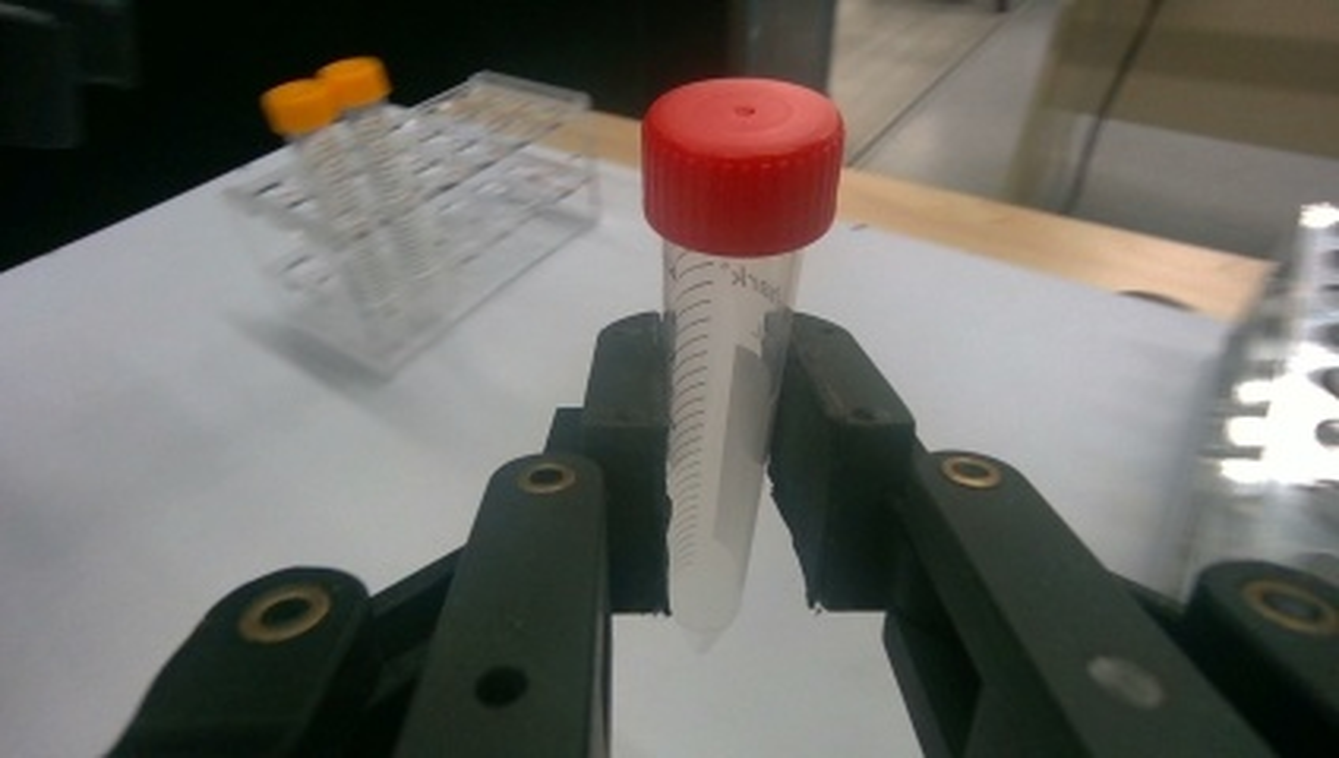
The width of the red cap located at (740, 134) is 18 mm.
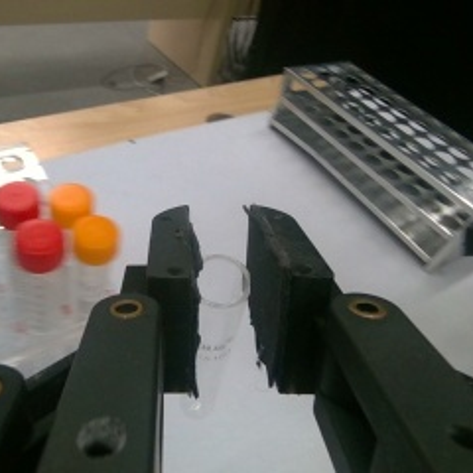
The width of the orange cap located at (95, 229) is 18 mm.
